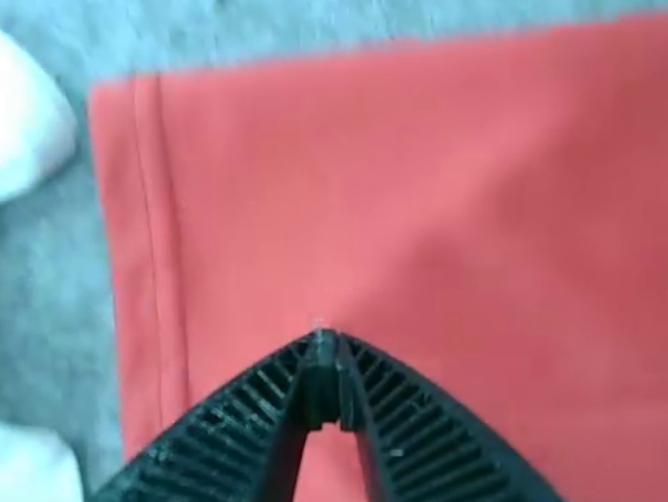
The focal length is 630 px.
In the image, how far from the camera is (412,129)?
17.8 cm

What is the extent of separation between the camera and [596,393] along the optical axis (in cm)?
16.5

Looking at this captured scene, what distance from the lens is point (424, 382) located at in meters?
0.108

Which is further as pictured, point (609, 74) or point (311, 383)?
point (609, 74)

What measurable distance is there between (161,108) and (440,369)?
0.352 ft

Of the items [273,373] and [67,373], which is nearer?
[273,373]

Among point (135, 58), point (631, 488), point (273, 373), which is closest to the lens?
point (273, 373)

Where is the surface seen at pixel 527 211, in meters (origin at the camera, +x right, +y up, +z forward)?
(0.054, 0.011, 0.173)

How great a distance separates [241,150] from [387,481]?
0.115 m

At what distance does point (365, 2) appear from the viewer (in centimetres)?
18.5

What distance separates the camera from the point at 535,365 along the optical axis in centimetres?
16.7

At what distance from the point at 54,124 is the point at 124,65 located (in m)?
0.028

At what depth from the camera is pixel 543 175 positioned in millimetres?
175

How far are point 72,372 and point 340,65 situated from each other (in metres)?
0.112

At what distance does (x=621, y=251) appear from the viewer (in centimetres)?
17.0

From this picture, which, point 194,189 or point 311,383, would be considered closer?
point 311,383

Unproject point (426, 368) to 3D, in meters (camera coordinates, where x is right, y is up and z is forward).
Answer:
(0.025, -0.031, 0.168)

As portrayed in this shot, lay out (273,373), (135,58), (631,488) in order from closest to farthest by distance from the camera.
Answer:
(273,373), (631,488), (135,58)

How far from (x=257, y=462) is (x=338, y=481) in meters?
0.079

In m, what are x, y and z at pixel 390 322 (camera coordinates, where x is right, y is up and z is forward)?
(0.015, -0.019, 0.170)

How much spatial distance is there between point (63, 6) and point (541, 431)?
18.1 centimetres

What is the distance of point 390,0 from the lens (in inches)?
7.27

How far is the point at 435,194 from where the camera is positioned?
0.175m
